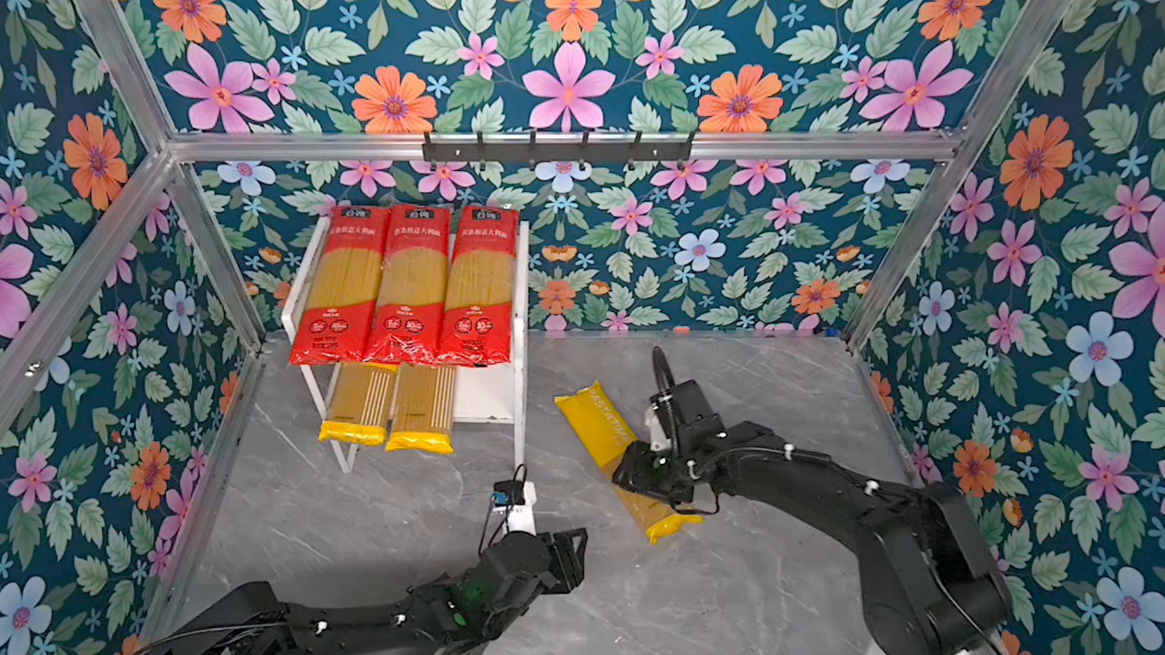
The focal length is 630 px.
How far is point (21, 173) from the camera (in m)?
0.710
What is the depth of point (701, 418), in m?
0.760
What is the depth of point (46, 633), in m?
0.756
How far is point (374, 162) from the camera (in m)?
0.991
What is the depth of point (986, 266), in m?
0.928
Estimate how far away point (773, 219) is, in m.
1.077
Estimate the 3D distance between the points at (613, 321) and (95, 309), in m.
0.854
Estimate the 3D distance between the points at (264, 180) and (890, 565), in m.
0.993
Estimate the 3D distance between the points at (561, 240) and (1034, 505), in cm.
79.7
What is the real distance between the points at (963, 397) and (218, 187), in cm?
123.0
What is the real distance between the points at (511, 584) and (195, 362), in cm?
74.9
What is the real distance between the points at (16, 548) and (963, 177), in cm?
137.1
